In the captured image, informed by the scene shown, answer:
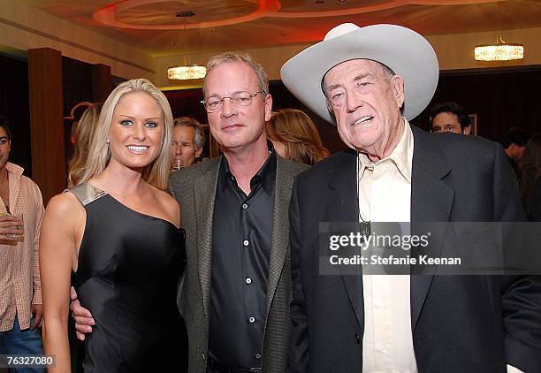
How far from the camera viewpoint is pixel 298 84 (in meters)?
2.08

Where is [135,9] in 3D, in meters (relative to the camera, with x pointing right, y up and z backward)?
(-1.88, 2.47, -8.35)

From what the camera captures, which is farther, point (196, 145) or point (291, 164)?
point (196, 145)

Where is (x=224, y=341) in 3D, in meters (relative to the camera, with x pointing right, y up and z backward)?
(-0.17, -0.55, -2.13)

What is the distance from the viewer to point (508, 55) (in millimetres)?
8461

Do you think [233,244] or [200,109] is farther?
[200,109]

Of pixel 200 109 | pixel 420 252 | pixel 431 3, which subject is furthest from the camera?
pixel 200 109

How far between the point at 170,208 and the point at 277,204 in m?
0.46

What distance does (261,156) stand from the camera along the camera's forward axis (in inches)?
90.6

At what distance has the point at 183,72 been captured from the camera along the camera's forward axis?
924cm

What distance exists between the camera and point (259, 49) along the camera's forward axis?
11344 mm

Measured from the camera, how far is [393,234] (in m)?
1.74

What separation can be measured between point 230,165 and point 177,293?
536 millimetres

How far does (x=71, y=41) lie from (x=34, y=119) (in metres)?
1.62

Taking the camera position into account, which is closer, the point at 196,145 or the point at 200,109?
the point at 196,145

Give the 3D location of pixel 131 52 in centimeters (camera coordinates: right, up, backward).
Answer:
(-258, 248, -1109)

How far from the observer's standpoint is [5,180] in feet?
12.2

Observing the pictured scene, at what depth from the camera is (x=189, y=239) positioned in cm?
227

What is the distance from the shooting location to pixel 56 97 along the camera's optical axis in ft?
27.5

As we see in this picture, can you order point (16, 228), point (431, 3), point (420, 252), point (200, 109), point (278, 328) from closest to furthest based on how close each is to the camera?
point (420, 252), point (278, 328), point (16, 228), point (431, 3), point (200, 109)

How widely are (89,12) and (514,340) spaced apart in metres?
8.32

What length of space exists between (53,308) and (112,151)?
1.95ft

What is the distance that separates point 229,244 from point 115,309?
1.50 feet
